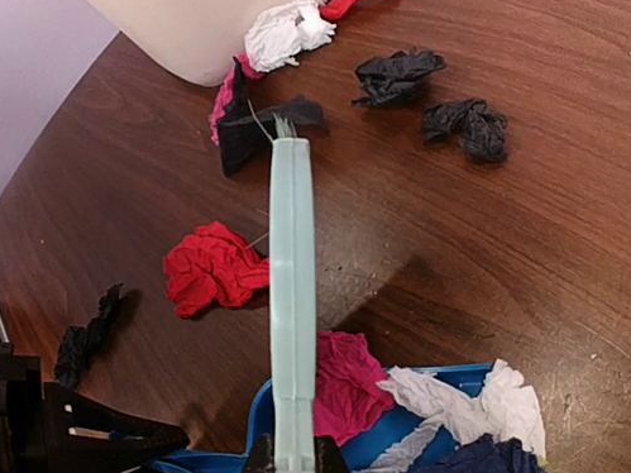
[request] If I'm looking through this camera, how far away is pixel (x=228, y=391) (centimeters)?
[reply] 23.7 cm.
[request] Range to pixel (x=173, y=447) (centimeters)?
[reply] 19.0 cm.
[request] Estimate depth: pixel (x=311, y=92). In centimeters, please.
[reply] 30.6 cm.
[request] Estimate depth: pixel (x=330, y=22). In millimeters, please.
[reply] 329 mm.
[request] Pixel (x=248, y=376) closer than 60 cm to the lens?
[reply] Yes.
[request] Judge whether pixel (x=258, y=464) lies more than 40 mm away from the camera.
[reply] Yes.
